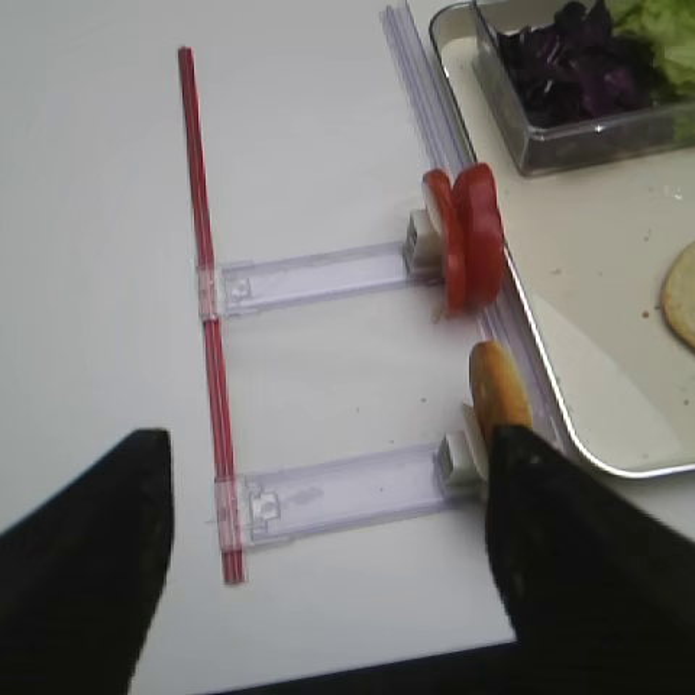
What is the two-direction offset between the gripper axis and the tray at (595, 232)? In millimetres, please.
right 174 / down 47
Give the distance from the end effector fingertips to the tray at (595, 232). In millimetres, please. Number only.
381
